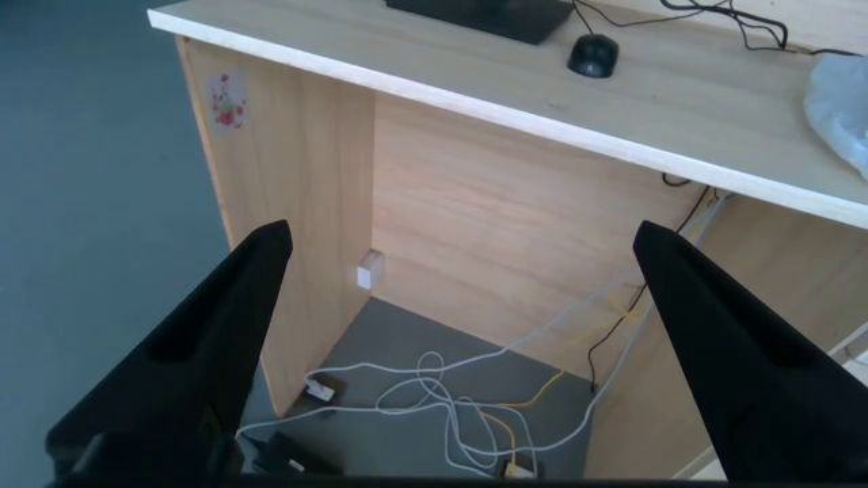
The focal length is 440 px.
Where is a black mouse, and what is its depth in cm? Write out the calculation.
Position in the image: (594, 49)
Edge pixels: (574, 48), (615, 62)
Size in pixels = sqrt((615 - 574)**2 + (62 - 48)**2) = 43 px
True size ~ 4.8 cm
Distance from the camera = focal length * true size / size in pixels = 440 * 4.8 / 43 = 49.1 cm
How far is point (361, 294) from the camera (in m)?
1.360
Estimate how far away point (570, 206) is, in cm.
100.8
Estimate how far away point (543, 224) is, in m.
1.062
